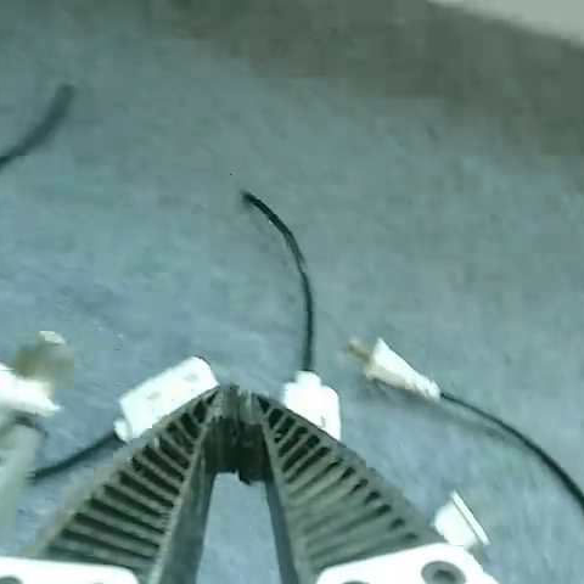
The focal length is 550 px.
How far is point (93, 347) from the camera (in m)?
0.307
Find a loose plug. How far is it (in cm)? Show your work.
Position in the image: (391, 368)
Opposite edges: (352, 340), (423, 397)
Size in the image = sqrt((423 - 352)^2 + (397 - 340)^2) = 91 px
True size: about 5.0 cm
Distance = focal length * true size / size in the image = 550 * 5.0 / 91 = 30.2 cm
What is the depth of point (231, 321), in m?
0.315
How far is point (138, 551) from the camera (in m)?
0.076
